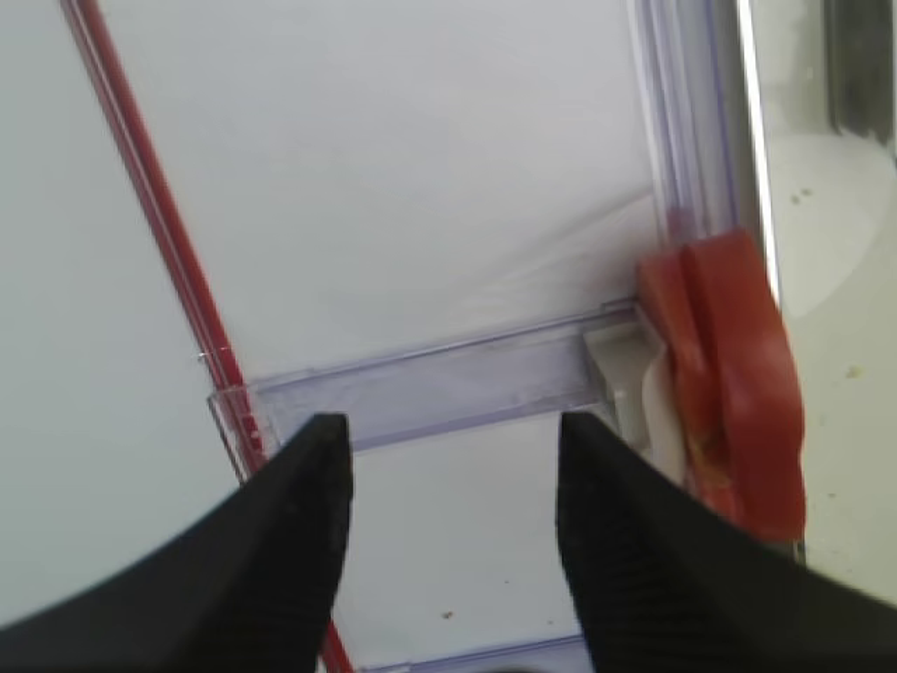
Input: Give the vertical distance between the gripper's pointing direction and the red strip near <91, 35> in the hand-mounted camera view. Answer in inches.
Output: up: 2.7 inches
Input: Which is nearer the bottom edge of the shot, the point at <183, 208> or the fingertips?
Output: the fingertips
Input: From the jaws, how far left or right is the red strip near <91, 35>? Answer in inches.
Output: left: 4.2 inches
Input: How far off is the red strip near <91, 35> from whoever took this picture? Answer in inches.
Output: 8.2 inches
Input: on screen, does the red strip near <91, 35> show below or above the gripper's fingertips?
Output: above
